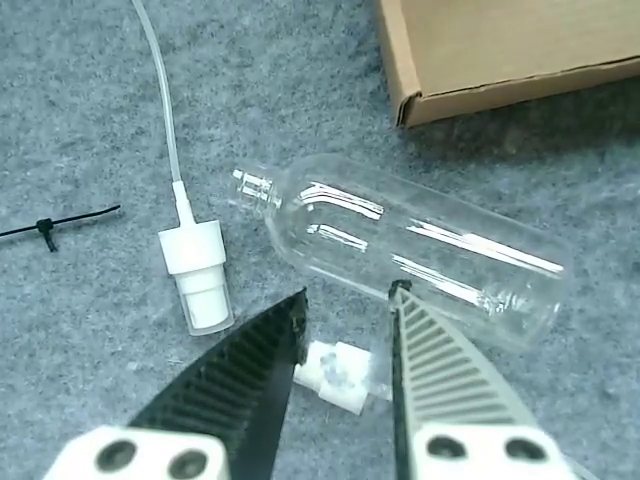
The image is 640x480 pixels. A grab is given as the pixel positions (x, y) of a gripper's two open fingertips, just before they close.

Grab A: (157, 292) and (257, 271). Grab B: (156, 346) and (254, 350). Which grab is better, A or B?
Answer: A

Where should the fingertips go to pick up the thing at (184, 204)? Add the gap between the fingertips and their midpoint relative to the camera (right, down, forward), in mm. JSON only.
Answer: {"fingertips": [[150, 264], [255, 250]], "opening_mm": 44, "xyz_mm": [-46, 7, 178]}

